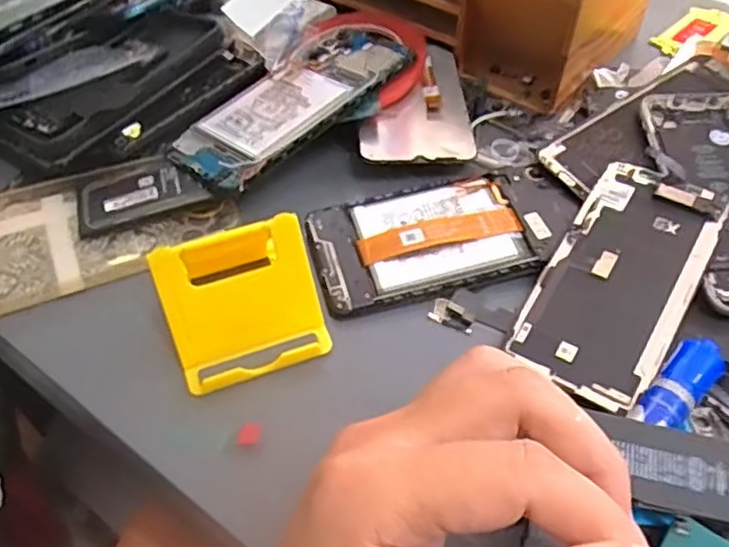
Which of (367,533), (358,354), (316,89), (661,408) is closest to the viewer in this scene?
(367,533)

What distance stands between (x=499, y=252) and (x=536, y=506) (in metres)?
0.19

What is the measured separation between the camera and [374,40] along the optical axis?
1.420 ft

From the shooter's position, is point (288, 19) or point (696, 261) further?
point (288, 19)

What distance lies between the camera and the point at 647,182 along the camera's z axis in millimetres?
351

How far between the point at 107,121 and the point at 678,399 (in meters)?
0.34

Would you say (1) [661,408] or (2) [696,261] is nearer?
(1) [661,408]

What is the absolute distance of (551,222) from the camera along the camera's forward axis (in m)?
0.35

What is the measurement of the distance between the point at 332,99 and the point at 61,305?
0.19 meters

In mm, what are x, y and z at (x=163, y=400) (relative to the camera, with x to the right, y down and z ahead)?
(-95, 60, 307)

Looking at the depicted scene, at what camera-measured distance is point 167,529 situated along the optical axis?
1.557 feet

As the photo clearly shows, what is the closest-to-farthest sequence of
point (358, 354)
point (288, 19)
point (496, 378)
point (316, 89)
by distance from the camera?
point (496, 378)
point (358, 354)
point (316, 89)
point (288, 19)

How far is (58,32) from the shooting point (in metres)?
0.45

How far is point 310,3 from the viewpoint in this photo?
1.504 ft

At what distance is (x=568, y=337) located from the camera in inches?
12.17

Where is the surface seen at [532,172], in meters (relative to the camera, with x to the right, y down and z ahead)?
(0.098, -0.059, 0.377)

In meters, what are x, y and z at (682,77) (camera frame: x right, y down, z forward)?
(0.201, -0.124, 0.410)

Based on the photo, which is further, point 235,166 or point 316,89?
point 316,89

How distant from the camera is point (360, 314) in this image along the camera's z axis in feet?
1.08

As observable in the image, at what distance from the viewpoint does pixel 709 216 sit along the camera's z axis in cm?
33.3

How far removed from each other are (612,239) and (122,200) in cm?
26.8

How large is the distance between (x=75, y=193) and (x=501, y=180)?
9.78 inches

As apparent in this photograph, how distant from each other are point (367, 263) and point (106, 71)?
211 millimetres
